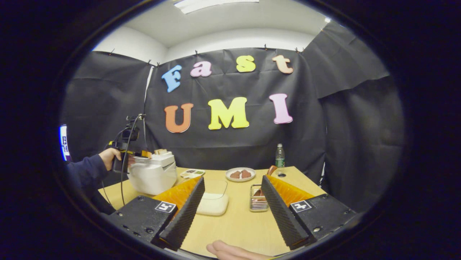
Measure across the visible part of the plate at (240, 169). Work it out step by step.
Physical size ≈ 19.3 cm
Edge pixels: (225, 174), (255, 174)
Apparent size = 255 - 225 = 30 px
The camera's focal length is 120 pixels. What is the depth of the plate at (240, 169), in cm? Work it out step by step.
Distance = focal length · physical size / apparent size = 120 · 19.3 / 30 = 77.2 cm
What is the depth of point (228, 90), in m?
0.972
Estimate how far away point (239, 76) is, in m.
0.950
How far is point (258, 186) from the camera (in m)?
0.413
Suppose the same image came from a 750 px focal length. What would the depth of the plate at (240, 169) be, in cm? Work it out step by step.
Distance = focal length · physical size / apparent size = 750 · 19.3 / 30 = 482.5 cm
